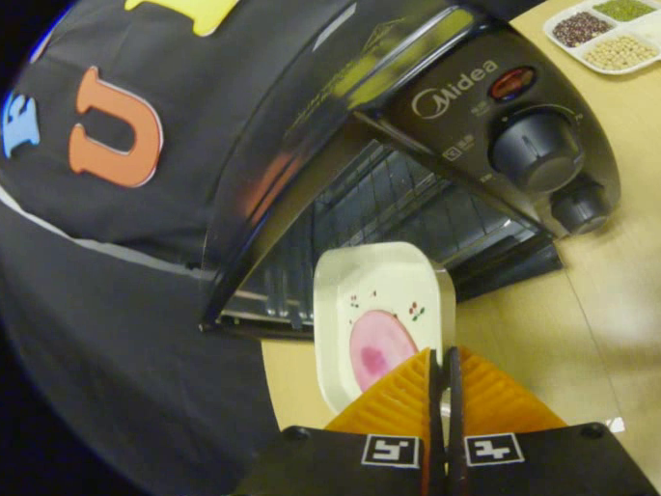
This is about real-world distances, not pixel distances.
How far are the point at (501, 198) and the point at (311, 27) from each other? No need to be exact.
43 centimeters
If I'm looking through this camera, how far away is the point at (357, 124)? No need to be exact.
10 centimeters
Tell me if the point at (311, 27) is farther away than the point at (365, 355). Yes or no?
Yes
